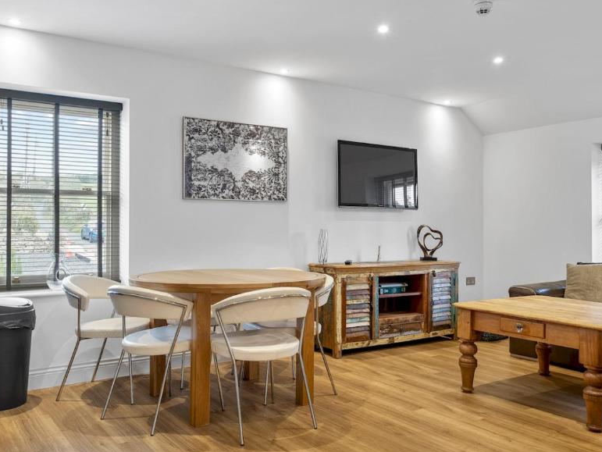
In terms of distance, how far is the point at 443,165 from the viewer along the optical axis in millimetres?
6624

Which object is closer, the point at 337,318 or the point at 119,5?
the point at 119,5

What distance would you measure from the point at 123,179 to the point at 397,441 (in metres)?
2.97

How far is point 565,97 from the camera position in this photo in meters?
5.76

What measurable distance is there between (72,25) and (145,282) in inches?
78.2

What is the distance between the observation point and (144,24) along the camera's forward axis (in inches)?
157

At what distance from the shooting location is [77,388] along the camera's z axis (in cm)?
417

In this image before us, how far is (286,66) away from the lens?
508cm

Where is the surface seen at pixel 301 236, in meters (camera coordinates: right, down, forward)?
(0.01, 0.10, 5.48)

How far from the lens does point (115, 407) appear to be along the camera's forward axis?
369cm

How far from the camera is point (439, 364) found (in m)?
4.83

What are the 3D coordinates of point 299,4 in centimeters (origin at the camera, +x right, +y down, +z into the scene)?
(-1, -144, 365)

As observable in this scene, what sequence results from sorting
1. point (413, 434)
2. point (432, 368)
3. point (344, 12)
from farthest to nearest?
1. point (432, 368)
2. point (344, 12)
3. point (413, 434)

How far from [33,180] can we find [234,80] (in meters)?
1.89

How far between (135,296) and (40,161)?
189 cm

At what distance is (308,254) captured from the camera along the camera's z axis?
5.51m

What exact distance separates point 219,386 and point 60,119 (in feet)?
8.19

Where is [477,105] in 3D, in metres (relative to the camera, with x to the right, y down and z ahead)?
(2.06, -1.40, 6.56)

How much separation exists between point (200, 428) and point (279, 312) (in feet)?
2.78

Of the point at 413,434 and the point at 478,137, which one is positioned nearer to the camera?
the point at 413,434

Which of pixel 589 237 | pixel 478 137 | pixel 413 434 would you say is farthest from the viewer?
pixel 478 137

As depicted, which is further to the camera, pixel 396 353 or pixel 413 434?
pixel 396 353

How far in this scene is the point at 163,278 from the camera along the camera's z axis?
140 inches
